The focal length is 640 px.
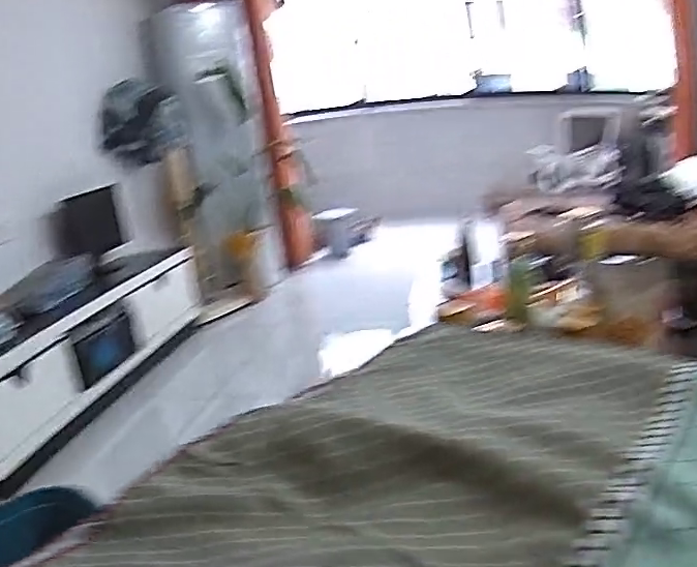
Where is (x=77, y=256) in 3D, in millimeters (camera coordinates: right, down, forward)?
(-1168, -154, 2590)

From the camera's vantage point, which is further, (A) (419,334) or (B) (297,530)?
(A) (419,334)

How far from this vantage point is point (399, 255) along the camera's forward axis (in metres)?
3.946

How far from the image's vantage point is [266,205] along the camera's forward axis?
359.7 centimetres

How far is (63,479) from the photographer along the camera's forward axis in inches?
69.51

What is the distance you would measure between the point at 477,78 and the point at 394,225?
1365mm

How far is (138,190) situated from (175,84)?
0.644 metres

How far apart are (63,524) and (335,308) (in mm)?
2645

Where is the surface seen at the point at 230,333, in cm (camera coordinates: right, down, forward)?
(-55.1, 22.8, 292.8)

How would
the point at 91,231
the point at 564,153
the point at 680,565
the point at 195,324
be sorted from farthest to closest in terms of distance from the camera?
the point at 564,153
the point at 195,324
the point at 91,231
the point at 680,565

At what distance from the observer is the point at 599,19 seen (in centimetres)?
438.8

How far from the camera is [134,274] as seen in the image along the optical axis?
257.7 centimetres

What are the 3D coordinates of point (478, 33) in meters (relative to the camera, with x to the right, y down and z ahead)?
(1.007, -2.004, 4.685)

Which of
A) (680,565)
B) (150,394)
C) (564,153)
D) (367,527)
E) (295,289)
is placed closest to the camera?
(680,565)

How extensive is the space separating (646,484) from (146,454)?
183.8 centimetres

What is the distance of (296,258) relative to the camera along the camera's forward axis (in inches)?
153.28

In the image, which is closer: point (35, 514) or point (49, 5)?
point (35, 514)

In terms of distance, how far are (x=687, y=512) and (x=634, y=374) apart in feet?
0.462

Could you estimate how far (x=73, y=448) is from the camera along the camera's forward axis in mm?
1961

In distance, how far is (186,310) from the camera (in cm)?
293.6

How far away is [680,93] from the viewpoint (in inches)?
127.02

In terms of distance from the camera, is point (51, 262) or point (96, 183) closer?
point (51, 262)

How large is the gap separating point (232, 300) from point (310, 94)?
2406mm
